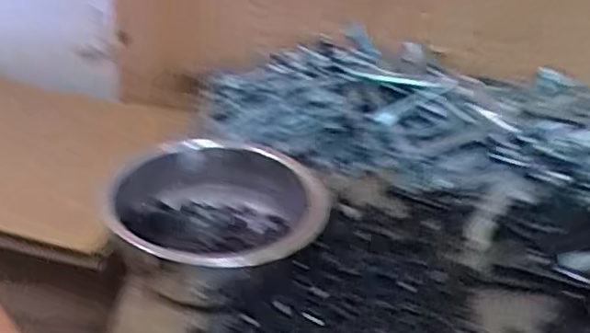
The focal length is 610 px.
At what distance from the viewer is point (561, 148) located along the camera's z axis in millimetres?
684

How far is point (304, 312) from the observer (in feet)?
1.489

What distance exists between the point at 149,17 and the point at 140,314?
1.751ft

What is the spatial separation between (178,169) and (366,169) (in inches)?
8.97

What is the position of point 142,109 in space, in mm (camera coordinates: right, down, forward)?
(-212, -79, 846)

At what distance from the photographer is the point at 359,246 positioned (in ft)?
1.675

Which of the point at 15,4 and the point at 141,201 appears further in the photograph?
the point at 15,4

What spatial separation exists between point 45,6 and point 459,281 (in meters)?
0.629

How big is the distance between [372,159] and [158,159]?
25.3 centimetres

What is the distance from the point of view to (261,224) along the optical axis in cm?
54.8

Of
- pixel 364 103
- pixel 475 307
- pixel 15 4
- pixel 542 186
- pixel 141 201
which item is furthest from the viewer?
pixel 15 4

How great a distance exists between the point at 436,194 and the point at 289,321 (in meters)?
0.267

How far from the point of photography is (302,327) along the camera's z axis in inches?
17.45

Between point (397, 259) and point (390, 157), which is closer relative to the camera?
point (397, 259)

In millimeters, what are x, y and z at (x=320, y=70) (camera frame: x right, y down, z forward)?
(30, -114, 724)

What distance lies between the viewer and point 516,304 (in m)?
0.508

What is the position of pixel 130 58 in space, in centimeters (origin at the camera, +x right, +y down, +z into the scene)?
(-23.3, -15.3, 86.5)

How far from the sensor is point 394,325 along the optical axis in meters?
0.446

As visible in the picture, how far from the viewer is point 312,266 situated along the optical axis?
493 mm

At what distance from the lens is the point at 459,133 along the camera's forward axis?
0.715 m

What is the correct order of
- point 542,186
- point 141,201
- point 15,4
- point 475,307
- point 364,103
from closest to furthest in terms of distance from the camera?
point 475,307 → point 141,201 → point 542,186 → point 364,103 → point 15,4

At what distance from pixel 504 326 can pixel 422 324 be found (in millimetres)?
75

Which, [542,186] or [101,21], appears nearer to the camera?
[542,186]
